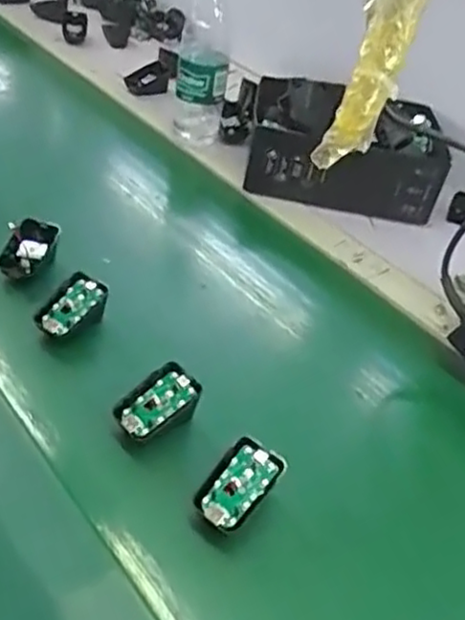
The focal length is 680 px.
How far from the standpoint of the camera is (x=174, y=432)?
607 mm

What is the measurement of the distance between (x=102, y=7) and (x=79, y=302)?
0.96 metres

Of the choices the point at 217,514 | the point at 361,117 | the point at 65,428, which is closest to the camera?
the point at 361,117

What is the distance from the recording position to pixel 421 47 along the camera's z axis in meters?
1.22

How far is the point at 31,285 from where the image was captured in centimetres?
67.5

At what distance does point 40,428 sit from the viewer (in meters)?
0.59

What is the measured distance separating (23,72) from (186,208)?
20.32 inches

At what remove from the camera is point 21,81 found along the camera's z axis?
1234mm

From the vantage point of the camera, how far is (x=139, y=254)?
81.2 centimetres

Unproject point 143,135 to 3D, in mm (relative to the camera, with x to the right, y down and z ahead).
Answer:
(-174, -341, 1298)

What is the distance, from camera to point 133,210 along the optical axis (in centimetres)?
83.4

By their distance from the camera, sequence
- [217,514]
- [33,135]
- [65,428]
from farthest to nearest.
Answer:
[33,135] → [65,428] → [217,514]

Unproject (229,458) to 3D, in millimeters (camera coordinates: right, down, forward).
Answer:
(-4, 112, 519)

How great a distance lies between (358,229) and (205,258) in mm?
214

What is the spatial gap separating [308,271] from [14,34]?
2.493 feet

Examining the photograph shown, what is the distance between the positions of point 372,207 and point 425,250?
87mm

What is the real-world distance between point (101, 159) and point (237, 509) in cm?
102.4

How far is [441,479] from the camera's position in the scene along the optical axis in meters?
0.64

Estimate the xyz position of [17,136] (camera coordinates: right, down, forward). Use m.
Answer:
(-0.439, -0.354, 1.340)

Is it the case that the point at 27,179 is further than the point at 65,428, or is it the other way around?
the point at 27,179

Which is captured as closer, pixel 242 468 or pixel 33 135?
pixel 242 468

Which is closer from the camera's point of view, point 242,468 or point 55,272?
point 242,468

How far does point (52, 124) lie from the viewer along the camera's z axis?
131.7 cm
